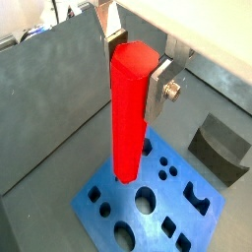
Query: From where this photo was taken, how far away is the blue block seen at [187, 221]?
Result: 296 millimetres
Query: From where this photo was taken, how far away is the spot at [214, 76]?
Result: 551 millimetres
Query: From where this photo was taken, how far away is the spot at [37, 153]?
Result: 388 millimetres
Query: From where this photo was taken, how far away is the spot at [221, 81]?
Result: 538 millimetres
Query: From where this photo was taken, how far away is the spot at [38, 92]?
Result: 369 millimetres
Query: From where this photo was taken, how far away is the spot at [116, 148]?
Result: 192 millimetres
